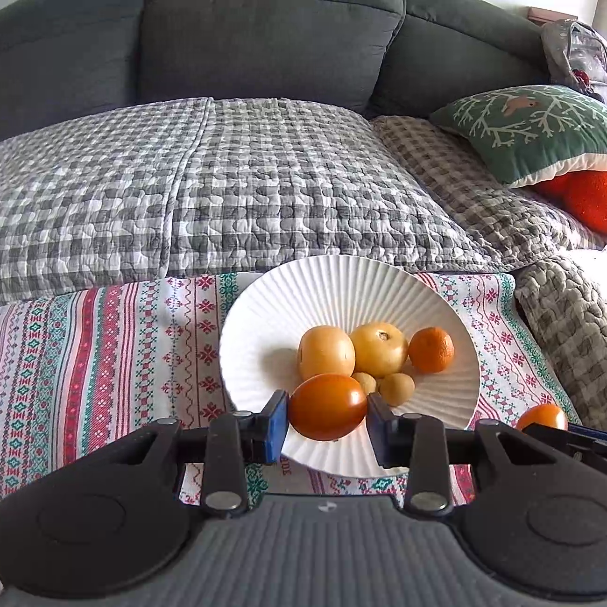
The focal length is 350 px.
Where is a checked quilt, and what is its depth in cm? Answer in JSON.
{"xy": [196, 186], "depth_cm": 35.6}
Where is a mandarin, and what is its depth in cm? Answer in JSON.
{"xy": [430, 350], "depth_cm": 26.7}
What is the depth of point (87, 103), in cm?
53.3
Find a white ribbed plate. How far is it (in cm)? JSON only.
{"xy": [291, 298], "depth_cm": 31.1}
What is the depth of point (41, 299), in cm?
28.6
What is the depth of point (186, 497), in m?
0.208
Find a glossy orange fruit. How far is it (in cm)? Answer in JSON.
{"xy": [327, 405], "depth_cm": 14.2}
